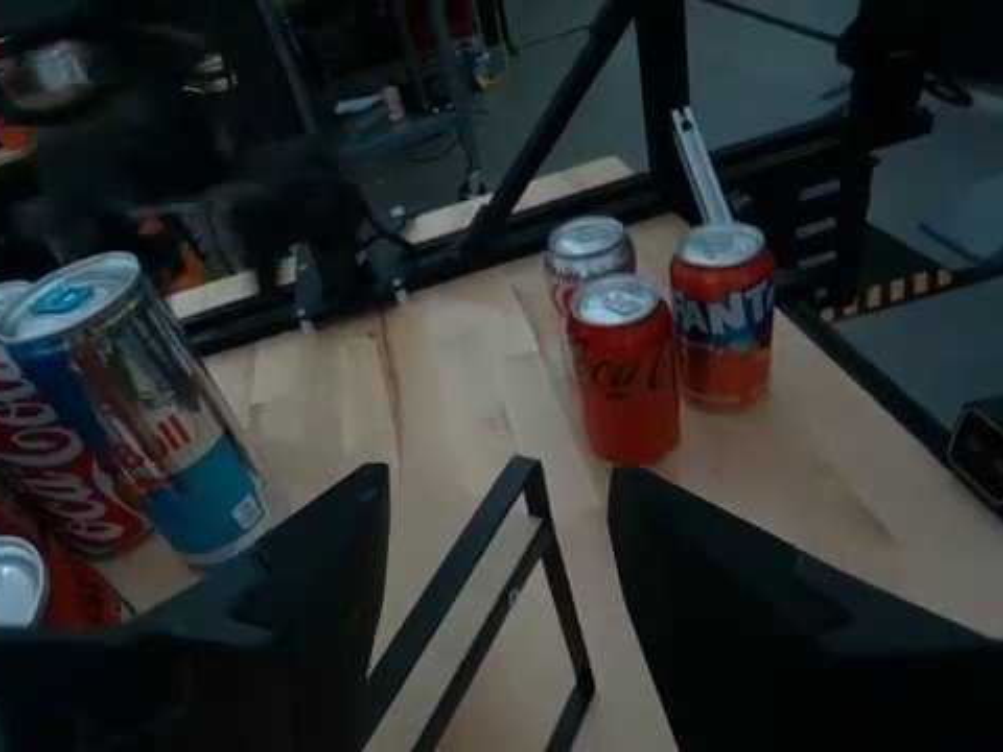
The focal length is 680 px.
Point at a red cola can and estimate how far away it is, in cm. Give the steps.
Location: (621, 347)
Opposite edges: (578, 374), (674, 366)
Size in the image = √((674 - 578)² + (374 - 366)²) = 96 px
True size ≈ 5.9 cm
Depth = focal length × true size / size in the image = 680 × 5.9 / 96 = 41.8 cm
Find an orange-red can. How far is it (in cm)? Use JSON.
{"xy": [724, 264], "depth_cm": 41.8}
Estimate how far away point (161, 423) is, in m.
0.244
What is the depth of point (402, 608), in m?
0.250
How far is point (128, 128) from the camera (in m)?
0.336
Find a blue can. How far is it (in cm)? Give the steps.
Location: (92, 341)
Opposite edges: (96, 449), (203, 369)
Size in the image = √((203 - 96)² + (449 - 369)²) = 134 px
True size ≈ 4.7 cm
Depth = focal length × true size / size in the image = 680 × 4.7 / 134 = 23.9 cm
